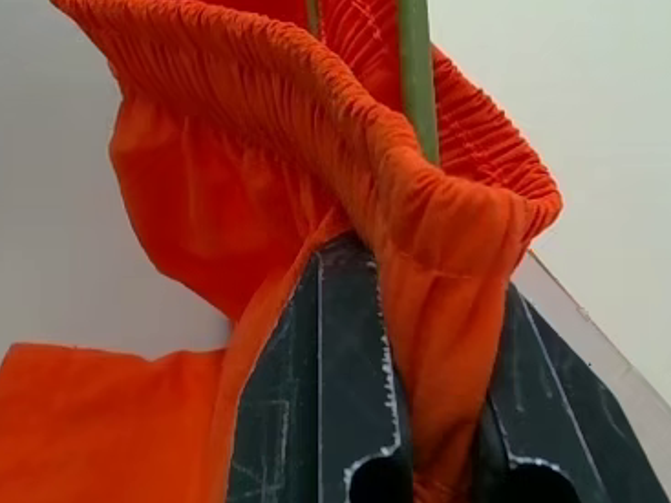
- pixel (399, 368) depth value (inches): 2.7
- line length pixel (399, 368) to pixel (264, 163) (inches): 2.5
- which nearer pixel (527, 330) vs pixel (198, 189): pixel (527, 330)
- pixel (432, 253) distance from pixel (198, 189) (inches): 3.6
